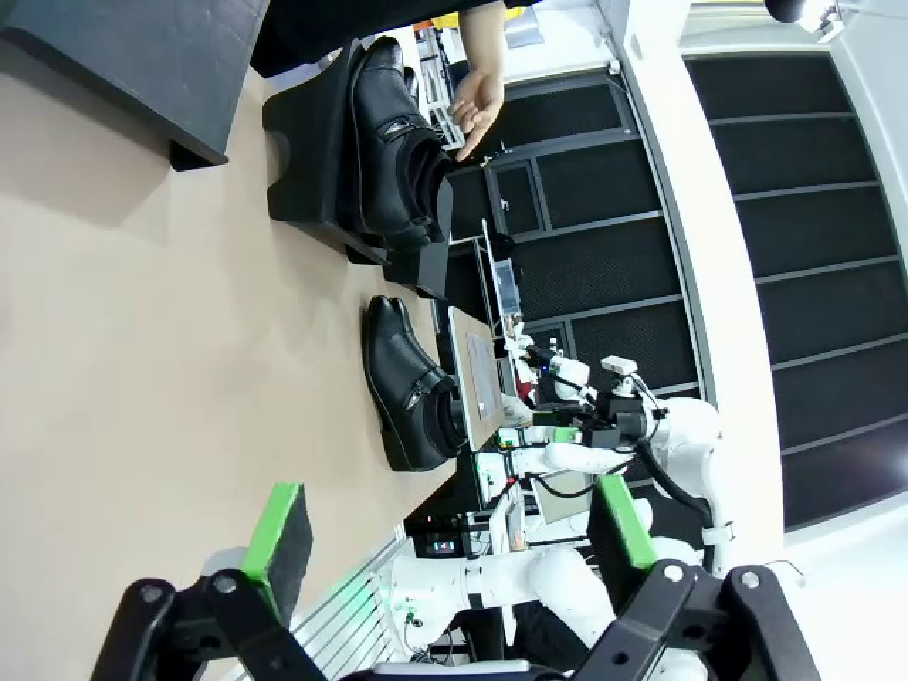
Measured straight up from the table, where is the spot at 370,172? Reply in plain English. Its height is 0.112 m.
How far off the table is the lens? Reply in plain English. It's 0.263 m up.
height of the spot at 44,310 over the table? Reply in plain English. Its height is 0.000 m.
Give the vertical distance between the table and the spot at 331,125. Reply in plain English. It's 0.085 m up.
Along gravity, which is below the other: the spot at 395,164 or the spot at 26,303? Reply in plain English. It's the spot at 26,303.
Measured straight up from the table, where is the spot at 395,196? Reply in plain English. Its height is 0.135 m.
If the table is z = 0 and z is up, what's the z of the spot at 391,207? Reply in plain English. Its height is 0.129 m.
